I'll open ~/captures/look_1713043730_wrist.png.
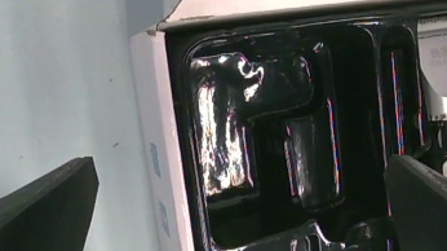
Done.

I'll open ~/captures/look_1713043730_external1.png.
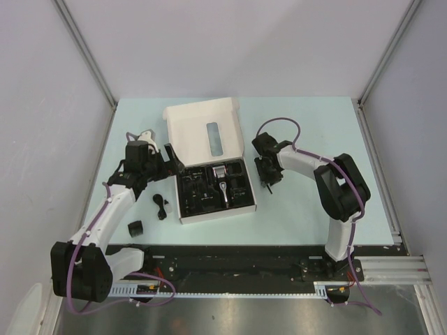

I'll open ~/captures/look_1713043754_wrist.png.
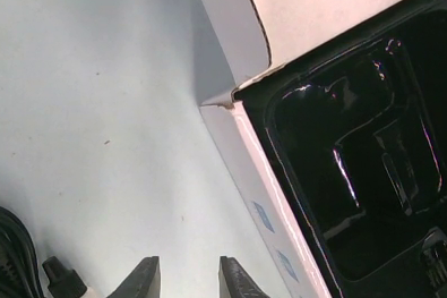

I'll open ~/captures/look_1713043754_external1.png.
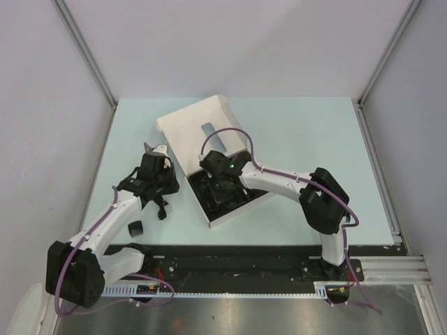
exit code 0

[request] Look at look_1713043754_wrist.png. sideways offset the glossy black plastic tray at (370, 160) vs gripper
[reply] right: 8.8 cm
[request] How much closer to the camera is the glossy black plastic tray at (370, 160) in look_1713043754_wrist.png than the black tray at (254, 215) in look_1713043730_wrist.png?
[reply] 4.3 cm
